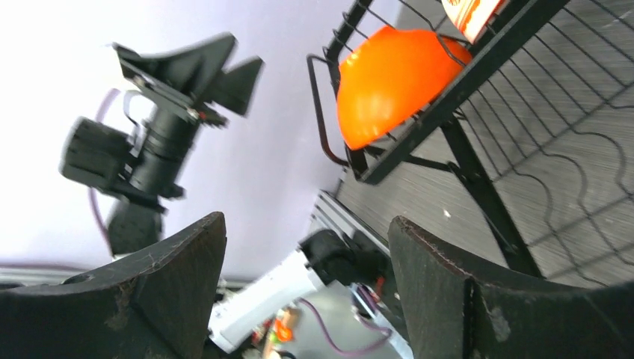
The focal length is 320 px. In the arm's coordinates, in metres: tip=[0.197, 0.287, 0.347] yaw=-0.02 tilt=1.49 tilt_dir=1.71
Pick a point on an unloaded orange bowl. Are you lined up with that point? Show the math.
Unloaded orange bowl: pixel (399, 70)
Where the gripper would land if lowered straight down: (631, 288)
Error right in the image ≈ 0.021 m, after correcting for the viewing angle (in raw pixels, the point is left of the landing spot)
Error up in the image ≈ 0.110 m
Image right, in the arm's axes = (cos(yaw), sin(yaw)) = (cos(-0.02), sin(-0.02)) = (1.000, -0.020)
Image up, in the arm's axes = (-sin(yaw), cos(yaw)) = (0.020, 1.000)
Move = error right · image right + error up · image up = 0.021 · (1.000, -0.020) + 0.110 · (0.020, 1.000) = (0.023, 0.110) m
Goal = tip + move = (0.197, 0.287) + (0.023, 0.110) = (0.220, 0.397) m
Length of the move = √(0.023² + 0.110²) = 0.112 m
Lined up (within 0.02 m)? 0.112 ≥ 0.02, so no
